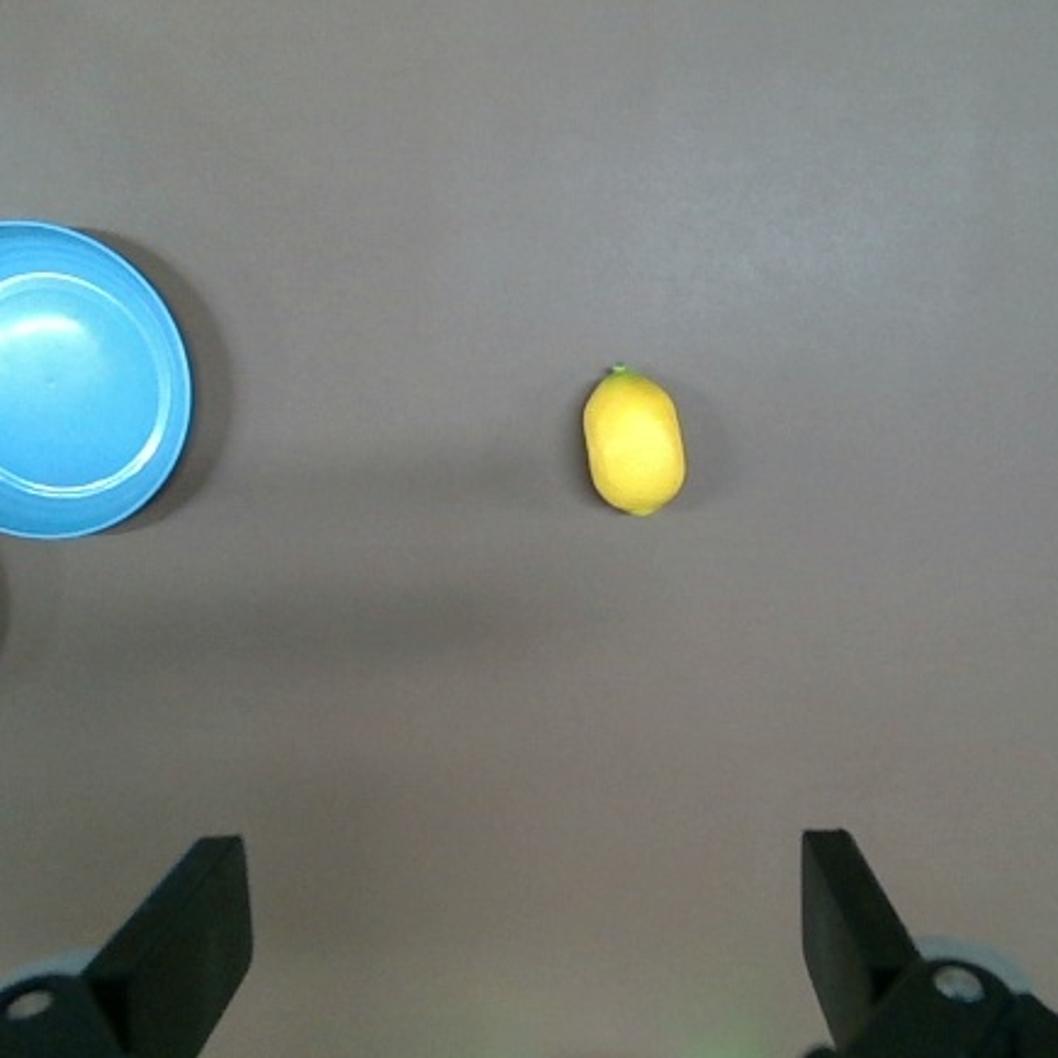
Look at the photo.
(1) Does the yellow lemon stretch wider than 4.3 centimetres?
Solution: Yes.
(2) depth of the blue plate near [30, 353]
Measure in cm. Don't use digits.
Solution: Sixty centimetres.
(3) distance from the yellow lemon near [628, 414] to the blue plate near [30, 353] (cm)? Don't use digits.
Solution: Thirty-nine centimetres.
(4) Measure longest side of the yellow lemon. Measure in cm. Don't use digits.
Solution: Nine centimetres.
